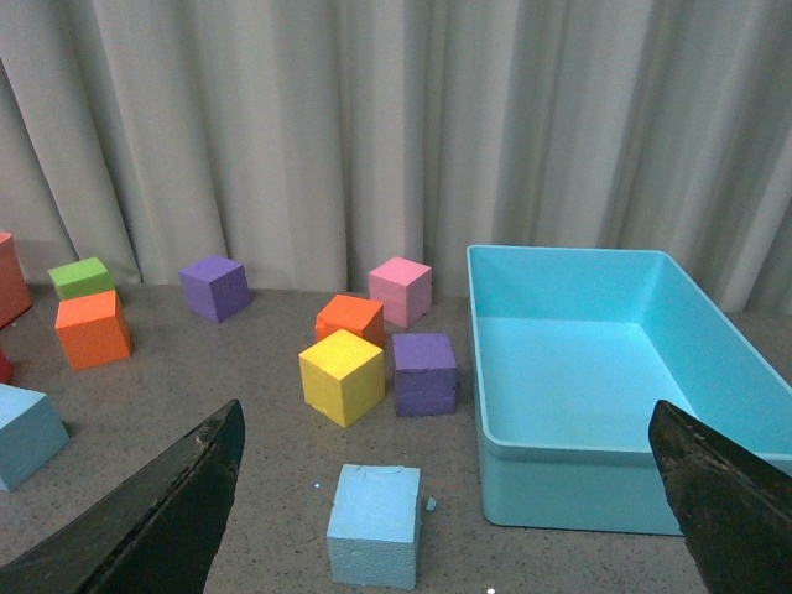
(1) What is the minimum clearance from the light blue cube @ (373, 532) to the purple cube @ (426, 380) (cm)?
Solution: 11.5 cm
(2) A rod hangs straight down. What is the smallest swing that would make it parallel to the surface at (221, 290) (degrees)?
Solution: 0 deg
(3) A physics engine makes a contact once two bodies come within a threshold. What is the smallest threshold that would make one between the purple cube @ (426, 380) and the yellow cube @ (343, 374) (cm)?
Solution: 1.0 cm
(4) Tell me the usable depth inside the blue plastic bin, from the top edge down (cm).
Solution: 9.9 cm
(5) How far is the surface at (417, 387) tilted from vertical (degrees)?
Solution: 0 deg
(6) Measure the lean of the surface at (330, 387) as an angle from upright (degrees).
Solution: 1 deg
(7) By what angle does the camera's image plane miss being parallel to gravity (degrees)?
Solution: 29 deg
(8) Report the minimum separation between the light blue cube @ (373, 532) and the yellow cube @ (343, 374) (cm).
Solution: 9.8 cm
